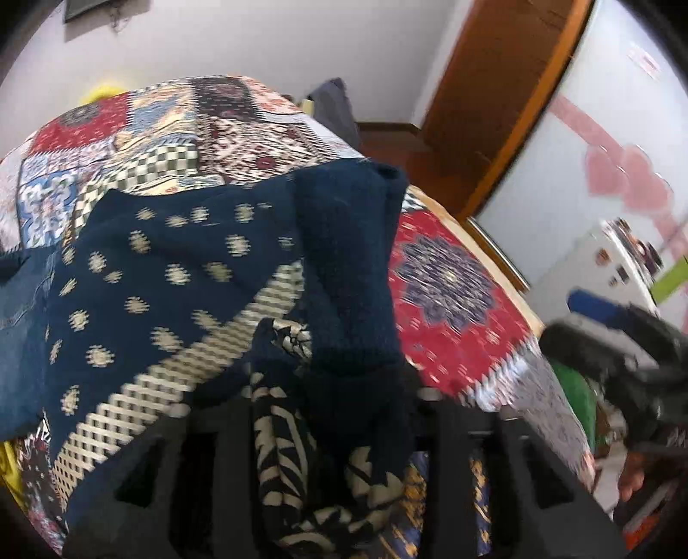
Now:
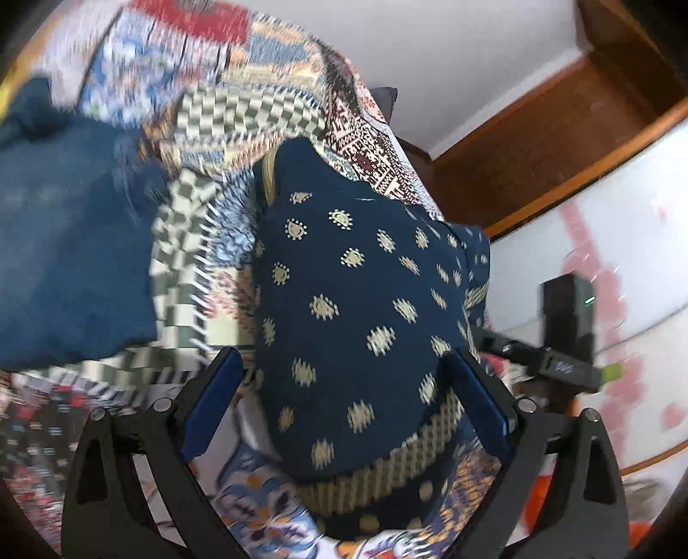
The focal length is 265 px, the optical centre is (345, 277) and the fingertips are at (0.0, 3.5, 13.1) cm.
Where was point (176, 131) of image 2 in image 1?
[76, 230]
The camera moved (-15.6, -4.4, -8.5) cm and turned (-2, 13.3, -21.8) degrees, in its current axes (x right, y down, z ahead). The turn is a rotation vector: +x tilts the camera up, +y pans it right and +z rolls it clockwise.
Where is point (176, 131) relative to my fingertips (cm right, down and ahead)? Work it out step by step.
In image 1: (76, 230)
Lens distortion: too large to triangulate
Depth: about 20.2 cm
Right of the camera: about -17.6 cm
Down from the camera: about -15.2 cm
From the fingertips = (right, down, depth) - fingertips = (-17.6, -15.2, 20.2) - (0.0, 3.5, 13.1) = (-17.6, -18.7, 7.1) cm
Between the fingers? no
